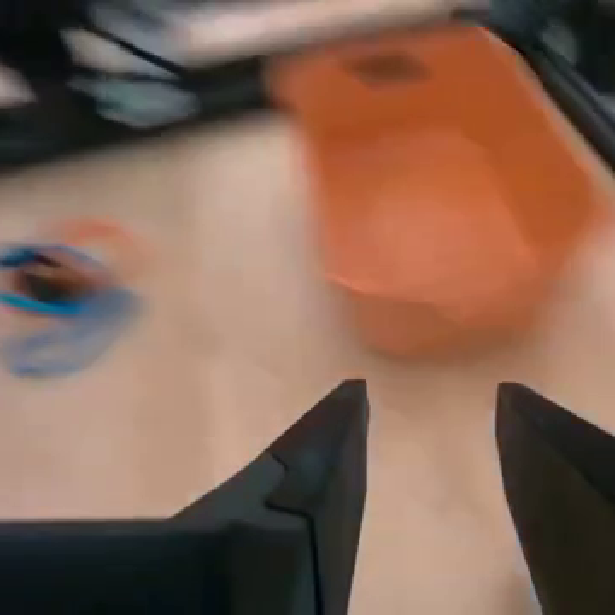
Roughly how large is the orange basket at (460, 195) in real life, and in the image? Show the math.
True span ~ 16.4 cm
Edge pixels: (319, 220), (572, 146)
Span in pixels = sqrt((572 - 319)**2 + (220 - 146)**2) = 264 px
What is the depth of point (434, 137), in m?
0.415
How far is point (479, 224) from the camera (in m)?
0.373
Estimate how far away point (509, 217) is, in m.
0.374
